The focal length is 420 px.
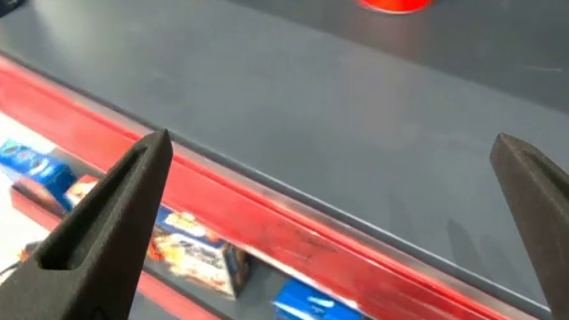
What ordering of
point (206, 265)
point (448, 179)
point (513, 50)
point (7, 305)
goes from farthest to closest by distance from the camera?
point (206, 265) > point (513, 50) > point (448, 179) > point (7, 305)

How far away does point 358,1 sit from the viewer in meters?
0.371

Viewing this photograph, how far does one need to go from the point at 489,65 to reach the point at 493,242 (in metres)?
0.157

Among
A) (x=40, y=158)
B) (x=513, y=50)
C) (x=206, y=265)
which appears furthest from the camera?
(x=40, y=158)

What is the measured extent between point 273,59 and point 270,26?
0.041m

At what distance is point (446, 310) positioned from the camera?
0.739ft

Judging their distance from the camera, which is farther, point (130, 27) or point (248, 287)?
point (248, 287)

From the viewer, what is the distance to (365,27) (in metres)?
0.349

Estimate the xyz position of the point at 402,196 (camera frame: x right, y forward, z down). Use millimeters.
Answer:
(73, 252, 23)

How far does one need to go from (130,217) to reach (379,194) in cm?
18.4

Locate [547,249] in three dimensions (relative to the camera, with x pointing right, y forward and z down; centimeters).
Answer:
(6.1, 9.3, 2.1)

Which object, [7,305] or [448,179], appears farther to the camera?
[448,179]

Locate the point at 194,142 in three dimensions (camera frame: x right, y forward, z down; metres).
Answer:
(-0.059, 0.275, -0.012)

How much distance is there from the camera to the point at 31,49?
1.069 feet

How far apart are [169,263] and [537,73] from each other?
20.04 inches

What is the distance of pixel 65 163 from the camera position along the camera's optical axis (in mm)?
674

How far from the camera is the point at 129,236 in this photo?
0.093m

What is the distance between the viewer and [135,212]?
97 mm

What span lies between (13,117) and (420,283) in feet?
1.103

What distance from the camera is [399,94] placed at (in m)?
0.303

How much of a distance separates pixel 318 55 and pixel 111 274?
0.273 metres

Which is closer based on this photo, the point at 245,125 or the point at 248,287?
the point at 245,125

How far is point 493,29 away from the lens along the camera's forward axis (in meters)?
0.347
